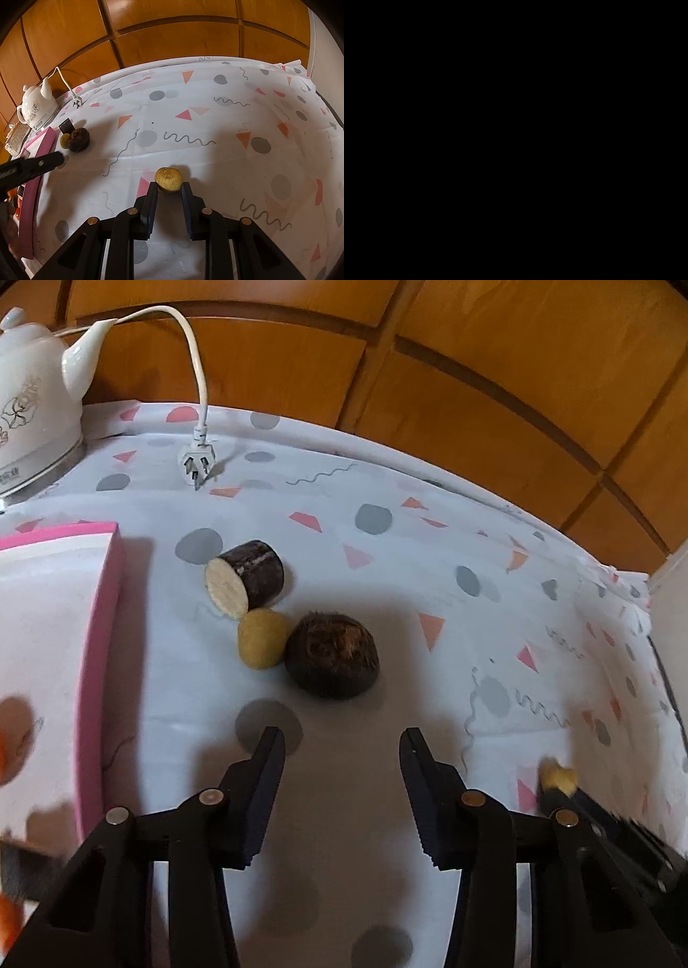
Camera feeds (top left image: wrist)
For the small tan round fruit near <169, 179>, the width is 2.7 centimeters.
